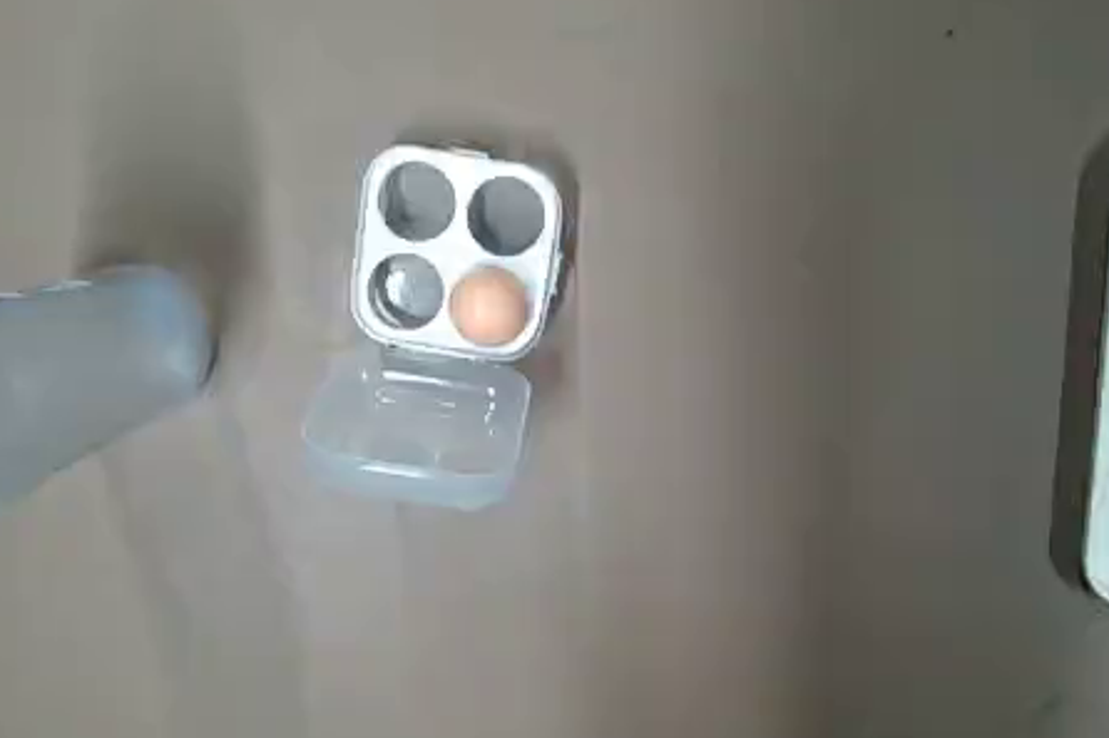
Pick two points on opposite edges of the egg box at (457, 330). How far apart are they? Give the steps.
Physical size ≈ 9.8 cm
Edges: (351, 307), (530, 347)
Apparent size = sqrt((530 - 351)^2 + (347 - 307)^2) = 183 px
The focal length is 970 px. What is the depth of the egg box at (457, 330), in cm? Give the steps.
Distance = focal length * physical size / apparent size = 970 * 9.8 / 183 = 51.9 cm
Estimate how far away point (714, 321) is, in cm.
53.8
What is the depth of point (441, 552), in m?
0.585
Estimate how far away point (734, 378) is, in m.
0.546
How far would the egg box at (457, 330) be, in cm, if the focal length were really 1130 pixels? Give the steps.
Distance = focal length * physical size / apparent size = 1130 * 9.8 / 183 = 60.5 cm
